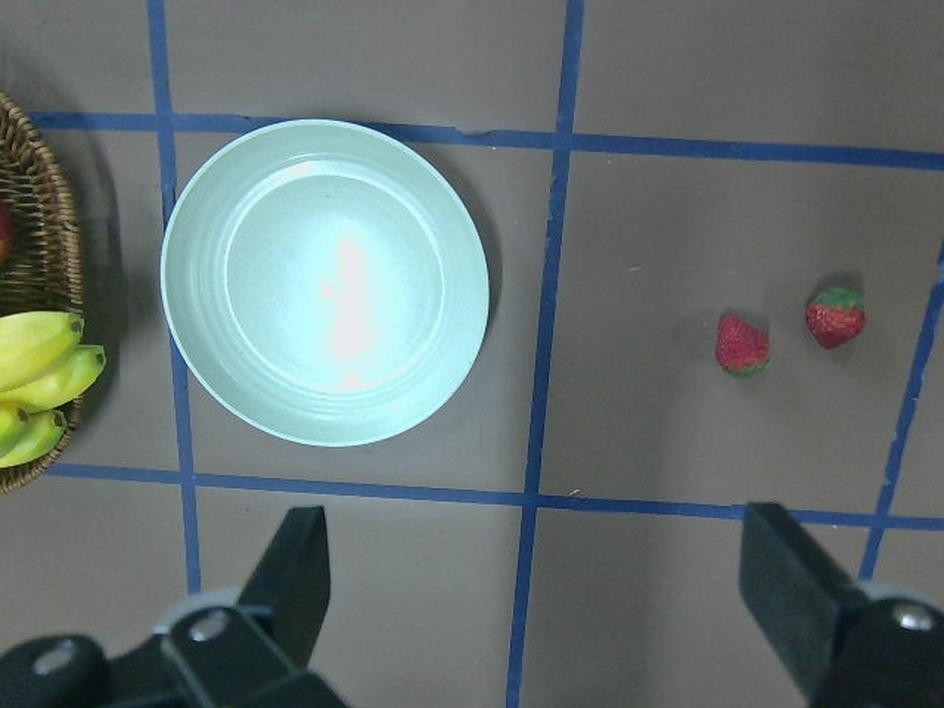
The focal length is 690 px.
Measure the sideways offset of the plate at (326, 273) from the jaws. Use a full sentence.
Relative to the jaws, the side-to-side position of the plate at (326, 273) is 11.5 centimeters left.

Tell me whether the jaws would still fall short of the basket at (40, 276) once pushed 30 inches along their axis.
no

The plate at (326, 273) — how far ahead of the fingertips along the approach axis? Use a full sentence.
The approach-axis offset between the TCP and the plate at (326, 273) is 27.7 centimeters.

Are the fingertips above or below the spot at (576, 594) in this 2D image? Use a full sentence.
In the 2D image, the fingertips are above the spot at (576, 594).

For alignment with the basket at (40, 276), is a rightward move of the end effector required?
no

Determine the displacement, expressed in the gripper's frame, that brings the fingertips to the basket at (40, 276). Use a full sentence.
The TCP reaches the basket at (40, 276) after a tool-frame translation of 29.5 centimeters left, 2.8 centimeters up and 27.6 centimeters forward.

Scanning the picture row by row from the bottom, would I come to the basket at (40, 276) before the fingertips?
No.

